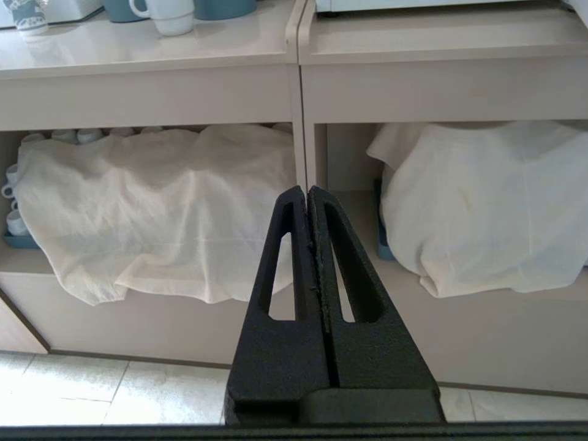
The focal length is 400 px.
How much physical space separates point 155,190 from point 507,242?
0.722 meters

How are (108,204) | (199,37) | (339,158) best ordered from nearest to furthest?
(199,37)
(108,204)
(339,158)

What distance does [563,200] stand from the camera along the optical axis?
733mm

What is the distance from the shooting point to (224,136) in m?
0.924

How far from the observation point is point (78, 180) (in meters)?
0.899

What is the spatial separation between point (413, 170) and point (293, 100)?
11.26 inches

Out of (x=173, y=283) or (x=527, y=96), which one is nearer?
(x=527, y=96)

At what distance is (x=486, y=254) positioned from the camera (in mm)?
804

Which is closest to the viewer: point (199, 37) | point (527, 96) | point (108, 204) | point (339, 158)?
point (527, 96)

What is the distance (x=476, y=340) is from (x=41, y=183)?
3.523ft

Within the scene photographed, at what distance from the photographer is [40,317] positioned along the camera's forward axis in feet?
3.470

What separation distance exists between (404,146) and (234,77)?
35.1 cm

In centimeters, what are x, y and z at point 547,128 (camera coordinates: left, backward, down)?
(-43.0, -69.5, -15.7)

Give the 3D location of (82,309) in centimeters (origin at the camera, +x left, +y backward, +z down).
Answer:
(55.2, -100.3, 23.0)

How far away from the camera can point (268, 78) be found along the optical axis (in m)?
0.557

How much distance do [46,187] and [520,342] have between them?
1.140 m

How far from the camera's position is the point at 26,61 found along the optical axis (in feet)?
1.968

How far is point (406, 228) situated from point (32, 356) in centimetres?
119.9

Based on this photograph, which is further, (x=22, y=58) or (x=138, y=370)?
(x=138, y=370)

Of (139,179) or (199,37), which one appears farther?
(139,179)

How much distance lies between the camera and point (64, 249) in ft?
3.012

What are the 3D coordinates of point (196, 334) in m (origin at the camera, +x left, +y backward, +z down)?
(0.254, -1.021, 0.297)

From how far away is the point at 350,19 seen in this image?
24.04 inches
